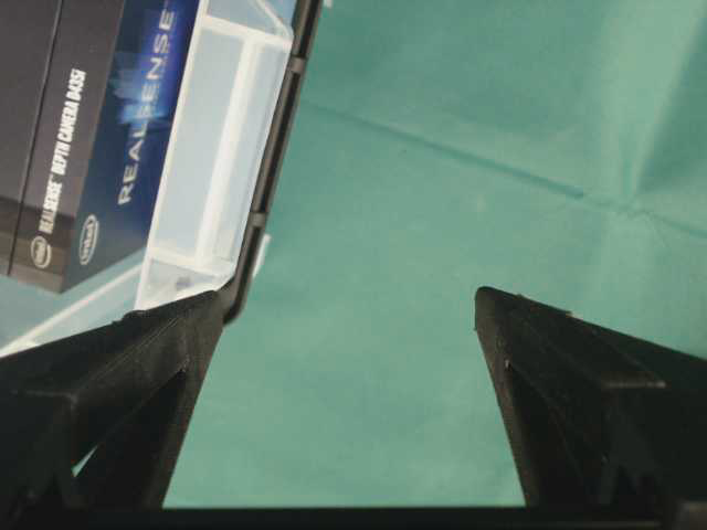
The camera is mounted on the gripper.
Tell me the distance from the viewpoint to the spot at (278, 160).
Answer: About 27.7 cm
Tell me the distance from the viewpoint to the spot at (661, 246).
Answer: About 36.6 cm
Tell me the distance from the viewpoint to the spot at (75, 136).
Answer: About 25.8 cm
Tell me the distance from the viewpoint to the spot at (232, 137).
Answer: About 21.3 cm
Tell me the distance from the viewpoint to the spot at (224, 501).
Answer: About 42.8 cm
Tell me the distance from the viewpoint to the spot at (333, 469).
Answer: About 41.6 cm
